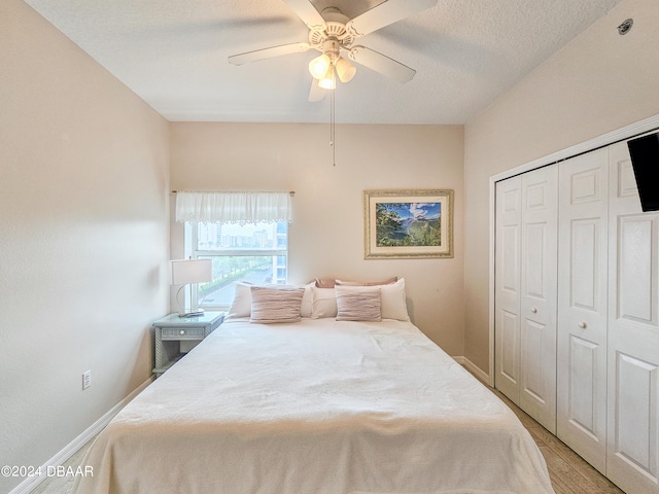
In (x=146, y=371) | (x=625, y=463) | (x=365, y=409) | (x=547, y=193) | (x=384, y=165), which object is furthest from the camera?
(x=384, y=165)

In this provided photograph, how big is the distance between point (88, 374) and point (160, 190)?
176 cm

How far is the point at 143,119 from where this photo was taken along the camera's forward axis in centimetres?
284

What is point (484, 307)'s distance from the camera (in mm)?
3068

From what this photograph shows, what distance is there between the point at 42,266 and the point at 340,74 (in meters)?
2.03

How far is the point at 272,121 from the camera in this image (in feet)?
10.9

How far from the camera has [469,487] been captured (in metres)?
1.28

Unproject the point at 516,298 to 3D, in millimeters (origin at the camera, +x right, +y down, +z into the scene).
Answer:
(1564, 435, 2604)

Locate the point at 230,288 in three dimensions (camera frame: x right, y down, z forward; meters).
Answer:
(-1.11, 0.47, 3.48)

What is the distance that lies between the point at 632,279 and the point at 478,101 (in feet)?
6.38

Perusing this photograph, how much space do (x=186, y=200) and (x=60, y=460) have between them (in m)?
2.28

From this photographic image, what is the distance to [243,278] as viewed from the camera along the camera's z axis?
3.50 m

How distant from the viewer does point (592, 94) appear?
1.86 metres

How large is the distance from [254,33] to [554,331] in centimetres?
280

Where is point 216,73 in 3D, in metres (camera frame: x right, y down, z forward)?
(-0.86, -1.32, 2.37)

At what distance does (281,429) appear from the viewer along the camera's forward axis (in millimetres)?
1304

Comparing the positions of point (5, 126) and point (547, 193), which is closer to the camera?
point (5, 126)

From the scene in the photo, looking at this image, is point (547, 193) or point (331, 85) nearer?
point (331, 85)

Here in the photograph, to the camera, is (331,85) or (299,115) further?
(299,115)

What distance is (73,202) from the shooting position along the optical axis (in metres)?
2.02

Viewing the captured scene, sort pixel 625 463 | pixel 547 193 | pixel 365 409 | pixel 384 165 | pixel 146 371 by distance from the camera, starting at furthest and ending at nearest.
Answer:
pixel 384 165, pixel 146 371, pixel 547 193, pixel 625 463, pixel 365 409

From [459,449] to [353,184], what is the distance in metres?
2.63

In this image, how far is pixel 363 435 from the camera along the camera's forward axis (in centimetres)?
130
